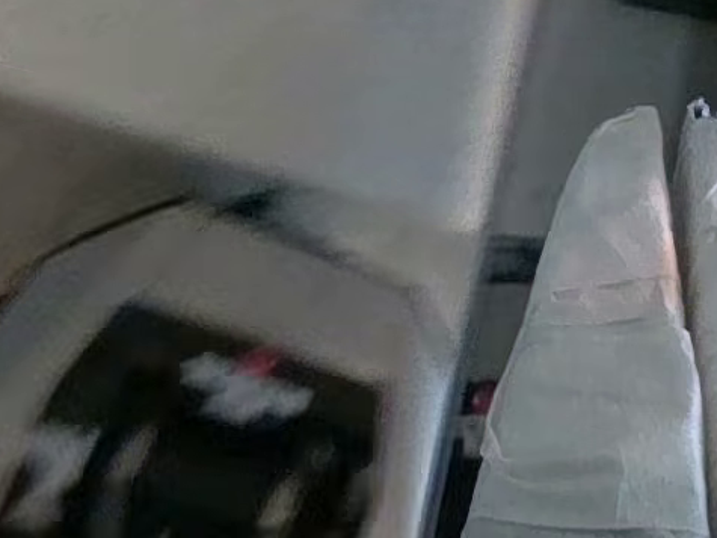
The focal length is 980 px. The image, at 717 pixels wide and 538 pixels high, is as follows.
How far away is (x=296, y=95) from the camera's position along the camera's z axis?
15.23 inches

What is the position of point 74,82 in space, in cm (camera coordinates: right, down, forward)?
(-10.2, -7.0, 38.7)

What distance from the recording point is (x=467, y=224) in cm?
38.8

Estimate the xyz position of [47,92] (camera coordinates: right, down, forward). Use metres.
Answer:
(-0.112, -0.066, 0.387)

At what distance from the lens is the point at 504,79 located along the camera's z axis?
38.7 cm

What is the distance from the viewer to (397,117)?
0.388 meters

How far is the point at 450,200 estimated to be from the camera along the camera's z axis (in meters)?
0.388

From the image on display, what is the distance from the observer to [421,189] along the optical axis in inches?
15.28

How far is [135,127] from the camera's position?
386mm

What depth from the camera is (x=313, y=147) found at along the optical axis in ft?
1.270

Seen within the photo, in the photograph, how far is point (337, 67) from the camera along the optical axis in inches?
15.24
